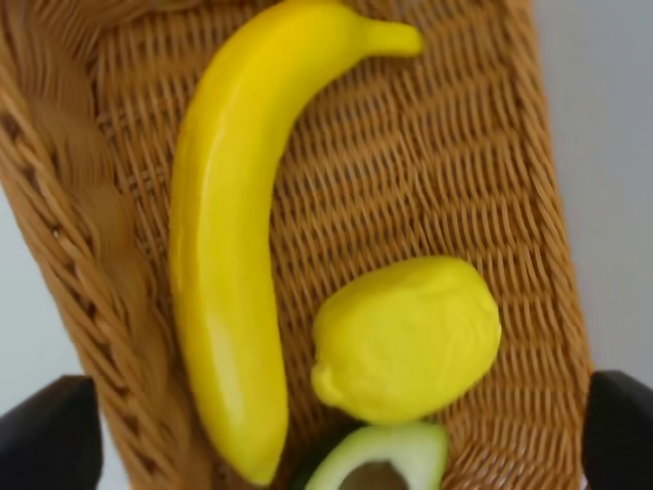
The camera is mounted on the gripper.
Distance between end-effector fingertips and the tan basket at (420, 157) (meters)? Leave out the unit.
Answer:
0.179
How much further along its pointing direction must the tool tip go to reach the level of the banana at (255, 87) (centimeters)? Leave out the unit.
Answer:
11.4
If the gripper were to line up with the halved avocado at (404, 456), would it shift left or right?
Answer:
right
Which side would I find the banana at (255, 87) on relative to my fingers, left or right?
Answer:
left
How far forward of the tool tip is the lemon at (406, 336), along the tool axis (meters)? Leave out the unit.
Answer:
0.093
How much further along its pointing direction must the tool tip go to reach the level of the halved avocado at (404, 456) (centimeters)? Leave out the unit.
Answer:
10.2
